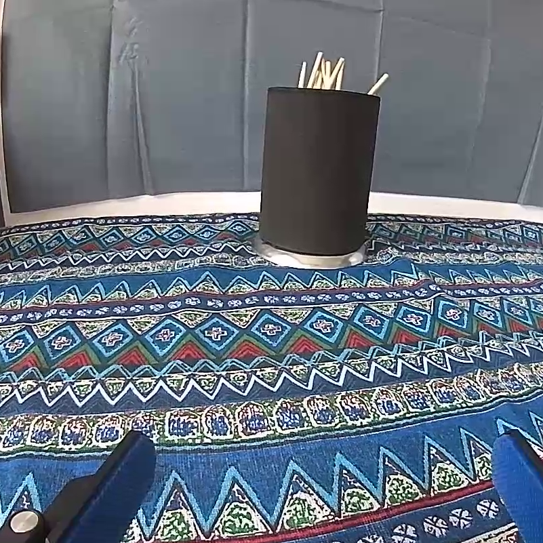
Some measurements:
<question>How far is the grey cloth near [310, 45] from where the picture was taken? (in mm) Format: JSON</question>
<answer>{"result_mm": 517}</answer>
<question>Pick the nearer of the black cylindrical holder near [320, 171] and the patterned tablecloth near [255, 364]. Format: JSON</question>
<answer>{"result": "patterned tablecloth"}</answer>
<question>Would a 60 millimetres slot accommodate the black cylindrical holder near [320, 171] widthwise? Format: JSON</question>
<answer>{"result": false}</answer>
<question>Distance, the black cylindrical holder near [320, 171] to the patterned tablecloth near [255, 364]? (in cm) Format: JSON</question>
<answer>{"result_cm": 19.1}</answer>
